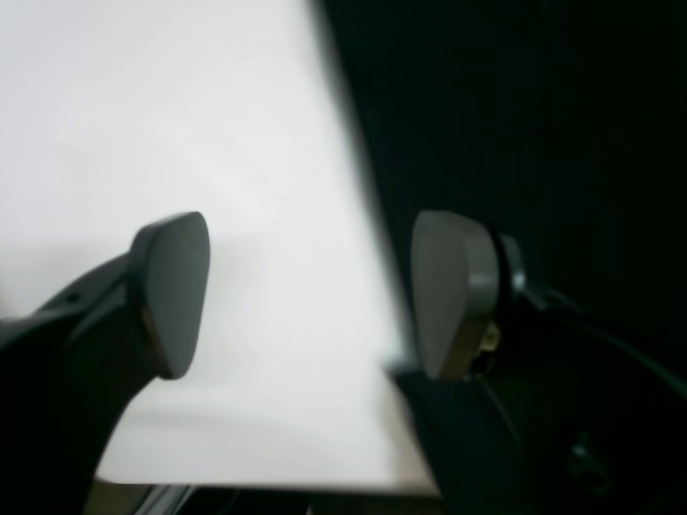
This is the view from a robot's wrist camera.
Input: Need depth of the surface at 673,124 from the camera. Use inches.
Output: The z-distance from the camera to the surface at 673,124 is 6.6 in.
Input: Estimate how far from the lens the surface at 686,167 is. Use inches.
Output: The z-distance from the camera to the surface at 686,167 is 6.7 in.
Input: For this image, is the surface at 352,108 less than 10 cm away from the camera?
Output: No
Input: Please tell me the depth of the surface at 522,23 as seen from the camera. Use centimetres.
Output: The z-distance from the camera to the surface at 522,23 is 17.3 cm.
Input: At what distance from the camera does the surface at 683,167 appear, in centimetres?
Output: The surface at 683,167 lies at roughly 17.1 cm from the camera.
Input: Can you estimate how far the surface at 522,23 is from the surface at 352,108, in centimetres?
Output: Measured point to point, the surface at 352,108 and the surface at 522,23 are 8.2 cm apart.
